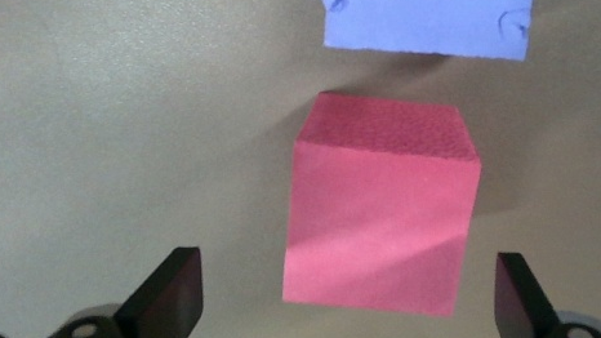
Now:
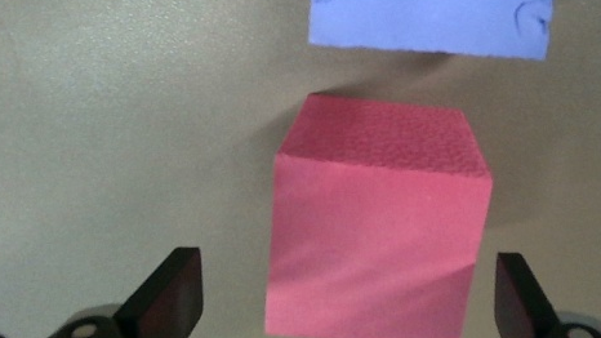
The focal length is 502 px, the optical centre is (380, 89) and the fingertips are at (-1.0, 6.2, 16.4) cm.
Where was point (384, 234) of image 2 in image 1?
[387, 211]
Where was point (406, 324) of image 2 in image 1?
[405, 291]
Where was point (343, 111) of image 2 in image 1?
[351, 107]
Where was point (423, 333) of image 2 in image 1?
[420, 299]
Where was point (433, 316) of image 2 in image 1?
[429, 283]
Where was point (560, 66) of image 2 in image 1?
[544, 67]
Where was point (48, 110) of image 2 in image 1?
[85, 106]
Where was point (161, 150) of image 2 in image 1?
[186, 142]
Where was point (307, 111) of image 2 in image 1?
[319, 106]
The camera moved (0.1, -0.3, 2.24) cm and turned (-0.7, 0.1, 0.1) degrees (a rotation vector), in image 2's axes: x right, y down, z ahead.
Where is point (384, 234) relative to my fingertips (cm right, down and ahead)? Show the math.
Same point in image 1: (387, 211)
Lens distortion: small
Corrected for the turn = (387, 211) rotated by (0.7, -0.1, -0.1) degrees = (386, 205)
Disparity in y = 205 - 234 = -29 px
Pixels from centre = 205 - 89 = 116 px
Depth = (focal length × move down - pixels from centre × move ahead) / disparity = (502 × (-0.3) - 116 × 2.24) / (-29) = (-150.6 - 259.84) / (-29) = -410.44 / (-29) = 14.2 cm
Right of the camera = (x - centre x) × depth / focal length = (384 - 380) × 14.2 / 502 = 0.1 cm
Down from the camera = (y - centre y) × depth / focal length = (234 - 89) × 14.2 / 502 = 4.1 cm
Offset = (right, down, depth) - fingertips = (0.1, 4.1, 14.2) - (-1.0, 6.2, 16.4) = (1.1, -2.1, -2.2) cm
Between the fingers? no
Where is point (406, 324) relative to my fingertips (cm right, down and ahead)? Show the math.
Same point in image 1: (405, 291)
Lens distortion: small
Corrected for the turn = (405, 291) rotated by (0.7, -0.1, -0.1) degrees = (404, 284)
Disparity in y = 284 - 324 = -40 px
Pixels from centre = 284 - 89 = 195 px
Depth = (focal length × move down - pixels from centre × move ahead) / disparity = (502 × (-0.3) - 195 × 2.24) / (-40) = (-150.6 - 436.8) / (-40) = -587.4 / (-40) = 14.7 cm
Right of the camera = (x - centre x) × depth / focal length = (406 - 380) × 14.7 / 502 = 0.8 cm
Down from the camera = (y - centre y) × depth / focal length = (324 - 89) × 14.7 / 502 = 6.9 cm
Offset = (right, down, depth) - fingertips = (0.8, 6.9, 14.7) - (-1.0, 6.2, 16.4) = (1.8, 0.7, -1.7) cm
Between the fingers? yes
